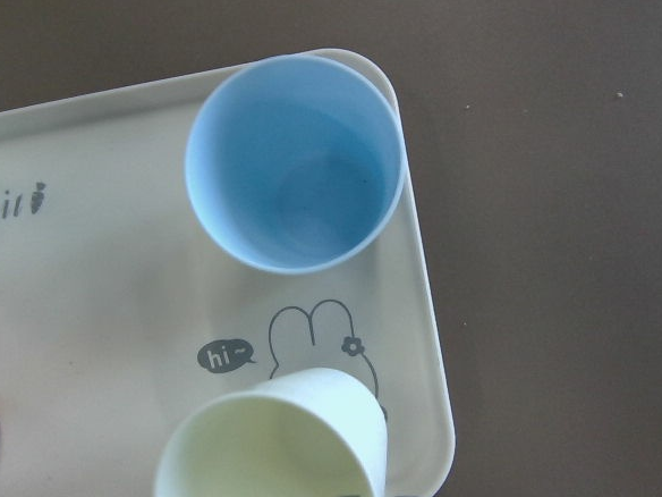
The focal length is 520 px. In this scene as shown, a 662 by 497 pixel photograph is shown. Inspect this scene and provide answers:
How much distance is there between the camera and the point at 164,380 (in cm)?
26.3

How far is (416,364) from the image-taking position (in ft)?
0.81

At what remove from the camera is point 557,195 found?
0.820ft

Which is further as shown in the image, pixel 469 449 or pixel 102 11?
pixel 102 11

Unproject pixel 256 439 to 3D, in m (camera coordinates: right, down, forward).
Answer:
(-0.031, 0.081, 0.223)

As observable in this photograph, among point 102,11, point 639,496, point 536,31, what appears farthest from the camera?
point 102,11

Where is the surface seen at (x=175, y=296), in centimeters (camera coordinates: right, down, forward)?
(-7.9, 2.4, 26.6)

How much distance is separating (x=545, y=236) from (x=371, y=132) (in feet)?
0.33

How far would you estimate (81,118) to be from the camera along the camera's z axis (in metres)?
0.28

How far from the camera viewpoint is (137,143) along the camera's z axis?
0.902ft

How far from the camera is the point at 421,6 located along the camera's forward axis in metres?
0.27

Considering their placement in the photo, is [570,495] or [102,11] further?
[102,11]

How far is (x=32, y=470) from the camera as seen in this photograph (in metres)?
0.27

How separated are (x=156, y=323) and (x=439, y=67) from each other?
192mm

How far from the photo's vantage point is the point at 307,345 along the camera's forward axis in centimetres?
25.6

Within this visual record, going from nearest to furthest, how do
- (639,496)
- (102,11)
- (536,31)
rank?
(639,496), (536,31), (102,11)

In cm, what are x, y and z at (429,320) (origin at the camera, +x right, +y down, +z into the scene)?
(4.7, 3.4, 25.0)

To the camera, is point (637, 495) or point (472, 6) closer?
point (637, 495)

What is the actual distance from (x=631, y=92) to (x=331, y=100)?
15.2 centimetres

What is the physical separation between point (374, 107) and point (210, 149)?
6.3 centimetres

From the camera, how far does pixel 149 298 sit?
0.27 meters

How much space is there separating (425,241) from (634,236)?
0.316 ft

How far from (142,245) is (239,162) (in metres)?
0.08
